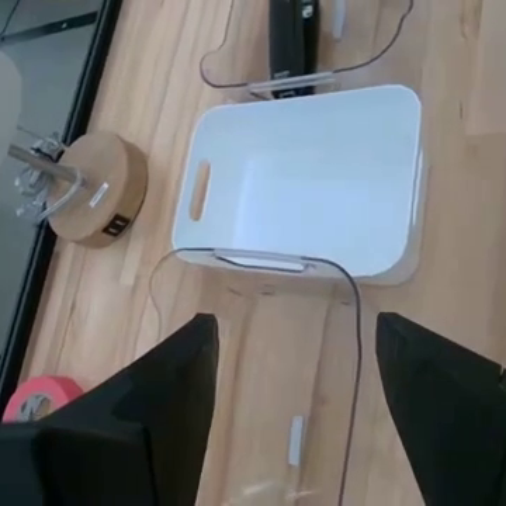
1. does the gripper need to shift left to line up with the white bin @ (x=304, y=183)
No.
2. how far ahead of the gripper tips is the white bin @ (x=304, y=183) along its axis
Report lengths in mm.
327 mm.
